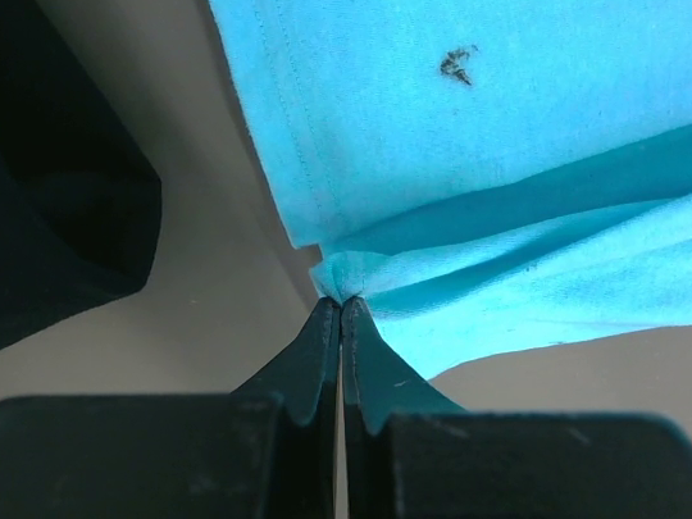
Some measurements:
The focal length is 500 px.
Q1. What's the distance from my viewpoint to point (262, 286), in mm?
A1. approx. 186 millimeters

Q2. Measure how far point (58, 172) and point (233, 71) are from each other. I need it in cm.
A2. approx. 5.8 centimeters

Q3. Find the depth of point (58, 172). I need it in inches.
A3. approx. 5.4 inches

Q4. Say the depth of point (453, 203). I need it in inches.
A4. approx. 6.7 inches

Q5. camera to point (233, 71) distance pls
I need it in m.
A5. approx. 0.147 meters

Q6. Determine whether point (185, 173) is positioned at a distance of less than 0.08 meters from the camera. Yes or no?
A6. no

